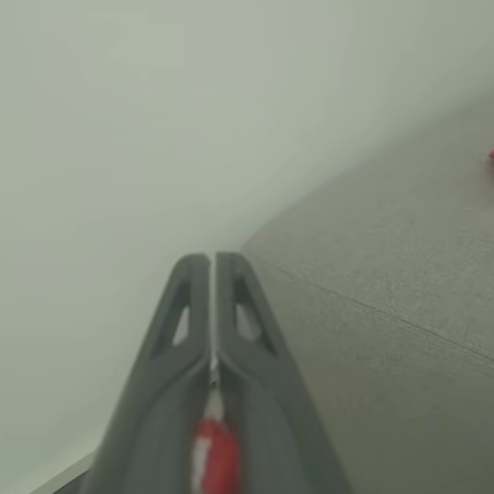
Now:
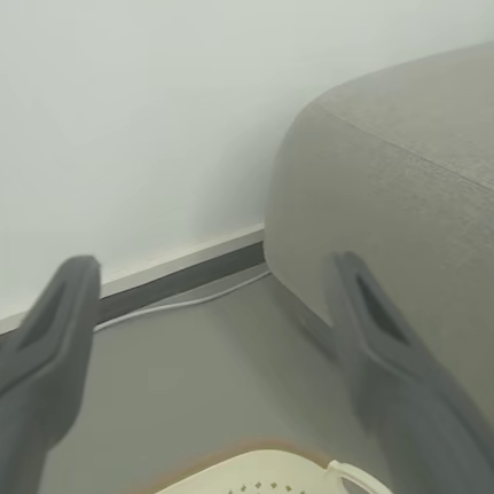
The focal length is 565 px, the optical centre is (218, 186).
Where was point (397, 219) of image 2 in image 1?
[350, 369]
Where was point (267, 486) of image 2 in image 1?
out of view
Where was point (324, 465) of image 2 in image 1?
out of view
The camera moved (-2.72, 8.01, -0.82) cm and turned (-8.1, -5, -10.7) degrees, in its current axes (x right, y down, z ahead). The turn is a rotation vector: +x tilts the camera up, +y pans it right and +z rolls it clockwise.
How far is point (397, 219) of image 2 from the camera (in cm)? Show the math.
Same point in image 1: (350, 369)
Lens distortion: small
With the camera's turn undone = (350, 369) rotated by (8.1, 5, 10.7) degrees = (368, 313)
Shift in y = 313 − 219 = 94 px
Pixels from centre = 313 − 186 = 127 px
Depth = (focal length × move down − pixels from centre × move ahead) ÷ shift = (565 × 8.01 − 127 × (-0.82)) ÷ 94 = (4525.65 − (-104.14)) ÷ 94 = 4629.79 ÷ 94 = 49.3 cm
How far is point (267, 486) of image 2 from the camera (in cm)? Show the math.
Same point in image 1: out of view, so can't triangulate
Depth by eye ≈ 45.9 cm
